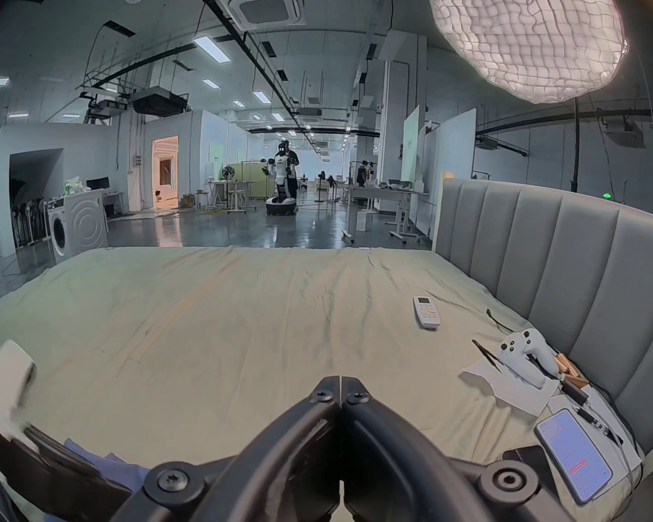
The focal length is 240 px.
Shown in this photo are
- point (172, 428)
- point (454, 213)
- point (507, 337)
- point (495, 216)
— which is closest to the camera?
point (172, 428)

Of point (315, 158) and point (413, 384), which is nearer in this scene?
point (413, 384)

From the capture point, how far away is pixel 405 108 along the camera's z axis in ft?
16.34

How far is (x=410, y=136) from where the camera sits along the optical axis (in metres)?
3.69

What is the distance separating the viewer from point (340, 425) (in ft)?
0.26

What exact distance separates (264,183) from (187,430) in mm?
6617

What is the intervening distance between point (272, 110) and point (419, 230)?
5.87m

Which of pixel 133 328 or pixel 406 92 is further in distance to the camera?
pixel 406 92

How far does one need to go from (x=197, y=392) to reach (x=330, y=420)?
331 millimetres

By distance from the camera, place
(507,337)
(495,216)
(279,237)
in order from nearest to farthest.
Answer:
(507,337) < (495,216) < (279,237)

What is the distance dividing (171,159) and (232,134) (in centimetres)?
199.5

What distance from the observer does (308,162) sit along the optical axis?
22.205 feet

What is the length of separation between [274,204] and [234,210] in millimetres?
1001

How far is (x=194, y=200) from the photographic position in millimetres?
6041

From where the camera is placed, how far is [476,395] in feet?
0.98

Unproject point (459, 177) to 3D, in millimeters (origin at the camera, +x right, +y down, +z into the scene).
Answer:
(1509, -980, 2430)

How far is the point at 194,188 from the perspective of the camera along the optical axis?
20.242 feet

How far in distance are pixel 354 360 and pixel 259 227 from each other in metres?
3.86

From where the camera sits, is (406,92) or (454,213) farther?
(406,92)

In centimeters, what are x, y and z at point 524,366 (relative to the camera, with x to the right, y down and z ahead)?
(36.1, 19.1, 32.0)

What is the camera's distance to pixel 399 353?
41.3 cm

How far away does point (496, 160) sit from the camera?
6786 millimetres

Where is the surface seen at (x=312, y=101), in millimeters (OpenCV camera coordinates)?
(-510, -4980, 6645)
